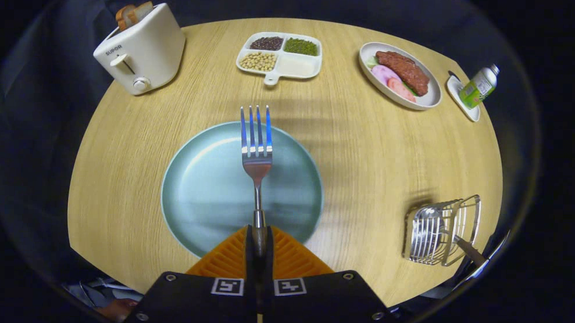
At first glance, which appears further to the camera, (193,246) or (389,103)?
(389,103)

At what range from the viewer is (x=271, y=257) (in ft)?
0.323

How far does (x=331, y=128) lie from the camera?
0.283m

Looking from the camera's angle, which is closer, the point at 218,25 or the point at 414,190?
the point at 414,190

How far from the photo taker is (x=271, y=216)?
23.0 cm

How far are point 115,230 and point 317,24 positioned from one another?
73.1 centimetres

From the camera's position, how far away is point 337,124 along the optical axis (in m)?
0.285

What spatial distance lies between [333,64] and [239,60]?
18.8 cm

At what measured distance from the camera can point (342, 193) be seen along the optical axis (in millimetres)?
252

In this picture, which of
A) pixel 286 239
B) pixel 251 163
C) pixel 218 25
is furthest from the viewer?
pixel 218 25

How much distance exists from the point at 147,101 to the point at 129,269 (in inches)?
14.94

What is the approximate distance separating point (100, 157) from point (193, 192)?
0.823ft

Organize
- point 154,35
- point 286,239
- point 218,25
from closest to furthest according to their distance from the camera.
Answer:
1. point 286,239
2. point 154,35
3. point 218,25

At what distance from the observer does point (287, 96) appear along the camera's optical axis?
0.984ft

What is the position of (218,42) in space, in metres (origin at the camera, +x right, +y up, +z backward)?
(-0.157, 0.331, -0.353)

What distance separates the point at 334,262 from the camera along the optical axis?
222 millimetres

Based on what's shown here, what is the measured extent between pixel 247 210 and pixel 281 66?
11.12 inches

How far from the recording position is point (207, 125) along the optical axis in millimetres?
278

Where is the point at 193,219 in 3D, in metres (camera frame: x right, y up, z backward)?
(-0.121, -0.090, -0.220)

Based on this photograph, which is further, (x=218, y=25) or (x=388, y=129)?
(x=218, y=25)

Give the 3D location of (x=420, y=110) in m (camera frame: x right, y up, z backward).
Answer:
(0.270, 0.109, -0.297)

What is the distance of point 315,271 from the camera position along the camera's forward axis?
0.280ft

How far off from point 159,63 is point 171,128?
14.7cm
